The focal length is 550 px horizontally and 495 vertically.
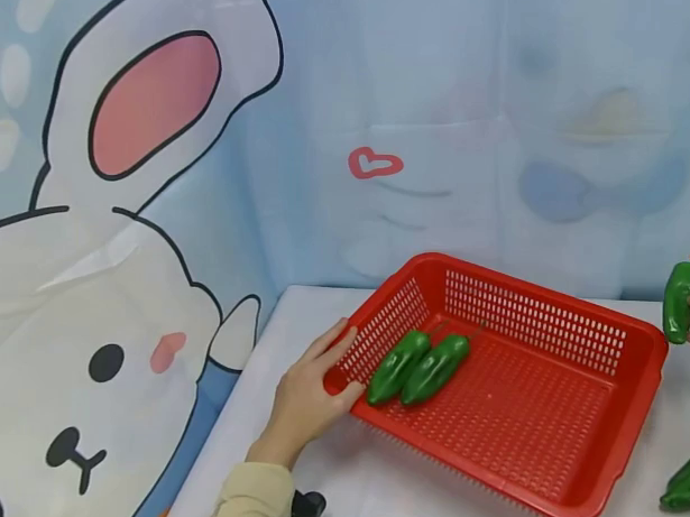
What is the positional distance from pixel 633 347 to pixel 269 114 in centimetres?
52.5

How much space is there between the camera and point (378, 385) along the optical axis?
709mm

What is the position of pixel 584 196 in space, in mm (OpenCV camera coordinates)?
(299, -85, 646)

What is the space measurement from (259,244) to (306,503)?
38.4 centimetres

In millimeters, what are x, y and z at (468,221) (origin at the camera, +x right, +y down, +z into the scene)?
(168, -55, 732)

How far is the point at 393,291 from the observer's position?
2.408ft

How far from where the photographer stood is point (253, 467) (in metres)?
0.556

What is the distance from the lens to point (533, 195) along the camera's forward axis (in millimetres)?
670

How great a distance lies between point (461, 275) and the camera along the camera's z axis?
2.453 feet

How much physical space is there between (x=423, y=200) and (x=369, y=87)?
0.193 meters

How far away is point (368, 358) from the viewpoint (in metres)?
0.727

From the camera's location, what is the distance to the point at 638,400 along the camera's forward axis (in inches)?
20.99

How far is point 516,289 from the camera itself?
2.261ft

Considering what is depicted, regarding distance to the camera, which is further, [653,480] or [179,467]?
[179,467]

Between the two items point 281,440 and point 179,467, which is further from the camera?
point 179,467

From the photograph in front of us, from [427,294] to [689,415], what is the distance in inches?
14.61

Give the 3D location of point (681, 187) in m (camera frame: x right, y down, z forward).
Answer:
(0.407, -0.094, 0.605)

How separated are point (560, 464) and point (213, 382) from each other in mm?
439

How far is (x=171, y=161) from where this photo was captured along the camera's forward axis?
599mm

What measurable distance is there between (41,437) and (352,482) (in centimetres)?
31.5
